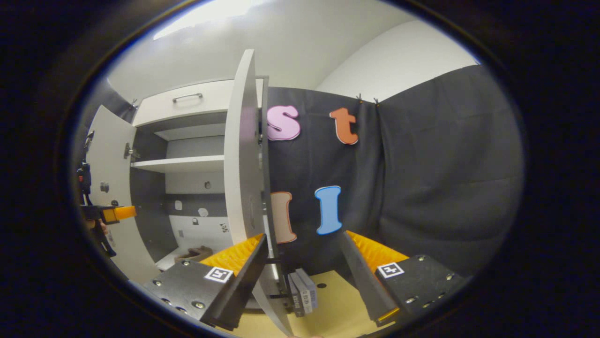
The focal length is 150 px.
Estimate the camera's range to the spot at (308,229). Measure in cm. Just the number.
69.8
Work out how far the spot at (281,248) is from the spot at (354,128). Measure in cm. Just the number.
87.3
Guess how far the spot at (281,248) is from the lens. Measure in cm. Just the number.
65.4
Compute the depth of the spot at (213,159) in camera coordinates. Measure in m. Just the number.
0.327
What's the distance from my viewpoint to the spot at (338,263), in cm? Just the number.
72.0
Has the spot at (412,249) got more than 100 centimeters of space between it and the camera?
nope
